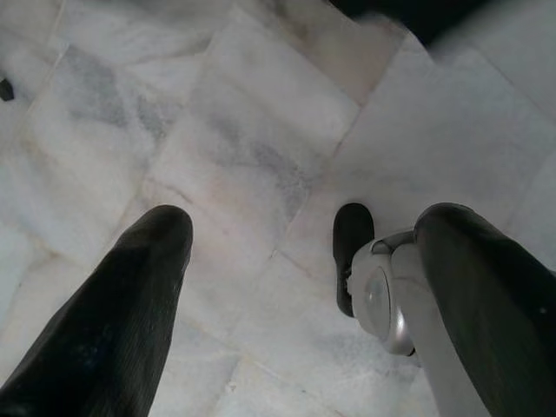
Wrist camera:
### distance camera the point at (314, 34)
~63.1 centimeters

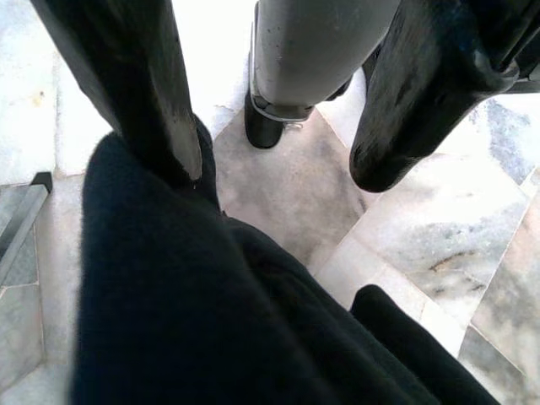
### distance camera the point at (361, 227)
~65.8 centimeters

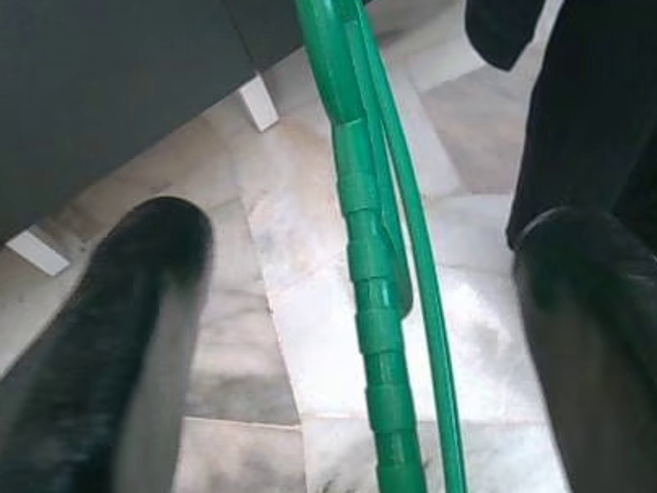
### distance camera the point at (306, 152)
~100.1 centimeters

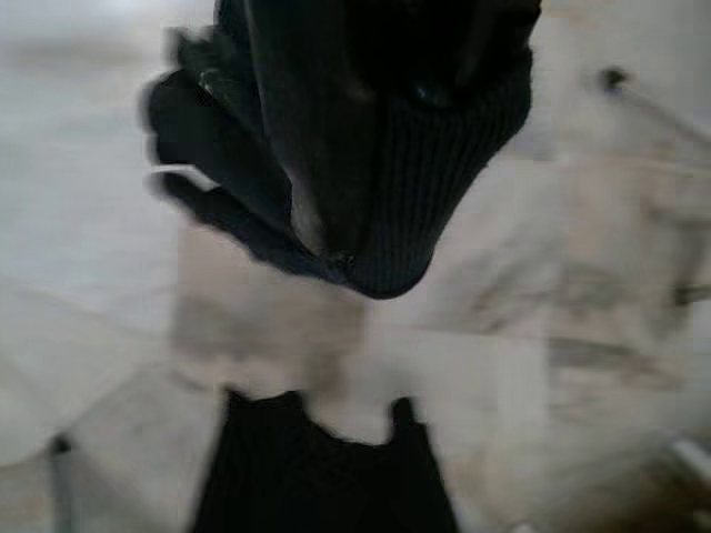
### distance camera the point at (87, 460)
~75.6 centimeters

